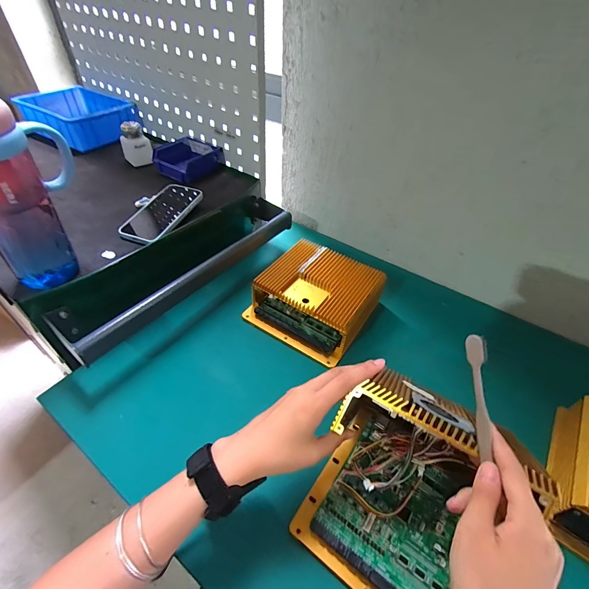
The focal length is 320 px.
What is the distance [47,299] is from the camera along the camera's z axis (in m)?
0.422

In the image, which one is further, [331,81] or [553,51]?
[331,81]

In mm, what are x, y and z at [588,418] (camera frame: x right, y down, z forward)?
(358, 151, 390)

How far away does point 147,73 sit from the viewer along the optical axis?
69.2cm

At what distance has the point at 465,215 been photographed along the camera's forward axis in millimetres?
552

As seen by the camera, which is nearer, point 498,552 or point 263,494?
point 498,552

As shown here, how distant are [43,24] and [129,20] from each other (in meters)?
0.733

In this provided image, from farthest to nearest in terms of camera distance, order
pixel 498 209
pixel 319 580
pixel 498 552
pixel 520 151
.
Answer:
pixel 498 209 → pixel 520 151 → pixel 319 580 → pixel 498 552

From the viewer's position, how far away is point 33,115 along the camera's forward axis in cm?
74.1

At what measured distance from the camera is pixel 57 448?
1.085m

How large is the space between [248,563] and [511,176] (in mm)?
620

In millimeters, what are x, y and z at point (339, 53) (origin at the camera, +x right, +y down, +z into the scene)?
(73, -394, 523)

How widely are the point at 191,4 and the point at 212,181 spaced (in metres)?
0.287

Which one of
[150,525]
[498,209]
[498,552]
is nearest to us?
[498,552]

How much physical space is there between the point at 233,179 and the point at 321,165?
18.6cm

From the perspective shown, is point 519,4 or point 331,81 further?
point 331,81

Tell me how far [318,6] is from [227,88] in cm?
19.7

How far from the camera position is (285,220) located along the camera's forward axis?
653mm

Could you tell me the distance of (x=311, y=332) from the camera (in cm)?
53.8

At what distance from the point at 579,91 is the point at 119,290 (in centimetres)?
70.6

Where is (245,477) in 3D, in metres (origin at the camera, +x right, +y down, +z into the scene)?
(-0.044, 0.164, 0.287)

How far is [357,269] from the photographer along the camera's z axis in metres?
0.565

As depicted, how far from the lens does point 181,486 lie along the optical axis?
0.930ft
